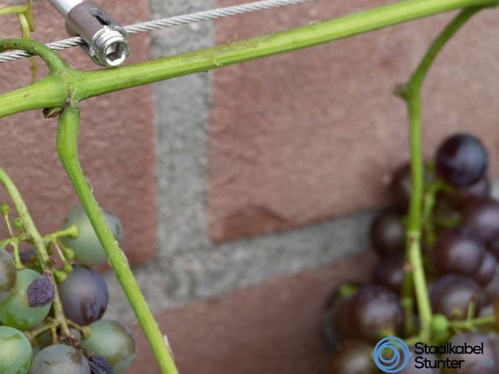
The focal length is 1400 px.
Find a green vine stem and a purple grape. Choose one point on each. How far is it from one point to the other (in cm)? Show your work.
Green vine stem: at (417, 176), depth: about 38.0 cm
Purple grape: at (372, 314), depth: about 37.7 cm
Offset in the image plane: about 3.9 cm
Depth offset = 38.0 - 37.7 = 0.3 cm
Straight-line distance = sqrt(offset in the image plane^2 + depth offset^2) = sqrt(3.9^2 + 0.3^2) = 3.9 cm
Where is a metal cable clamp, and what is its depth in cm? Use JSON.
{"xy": [69, 4], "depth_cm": 32.1}
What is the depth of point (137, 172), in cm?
38.6
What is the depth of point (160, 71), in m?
0.306
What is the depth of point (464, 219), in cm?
39.4
